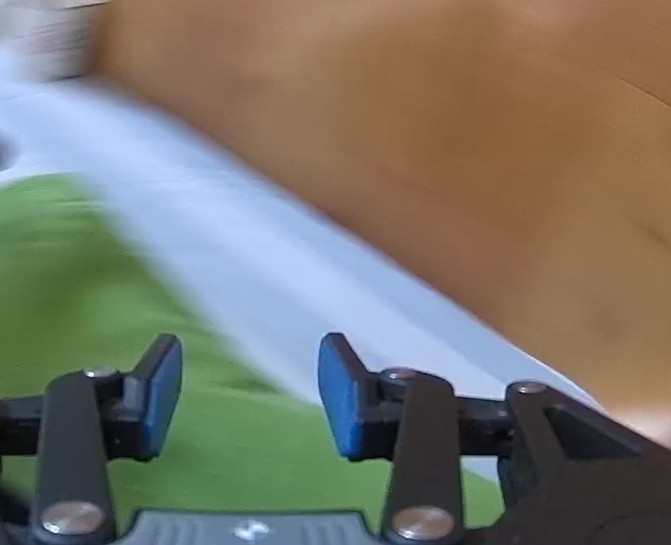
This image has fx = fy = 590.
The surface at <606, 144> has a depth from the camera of 36.6 cm.
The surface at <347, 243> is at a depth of 50.7 cm.
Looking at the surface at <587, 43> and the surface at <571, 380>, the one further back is the surface at <571, 380>.
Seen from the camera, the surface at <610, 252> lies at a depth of 38.8 cm.
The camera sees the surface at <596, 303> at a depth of 40.4 cm.
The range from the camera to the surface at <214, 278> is 43.8 cm.
